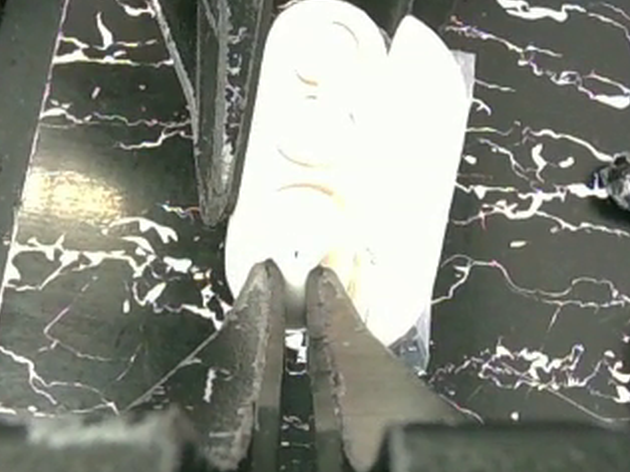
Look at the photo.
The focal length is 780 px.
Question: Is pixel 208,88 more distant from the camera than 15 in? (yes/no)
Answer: no

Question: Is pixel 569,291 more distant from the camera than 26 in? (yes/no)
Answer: no

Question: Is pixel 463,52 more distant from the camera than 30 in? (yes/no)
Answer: no

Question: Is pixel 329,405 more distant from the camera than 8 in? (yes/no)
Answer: no

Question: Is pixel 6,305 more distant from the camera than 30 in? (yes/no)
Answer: no

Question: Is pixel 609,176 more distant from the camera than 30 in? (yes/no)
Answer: no

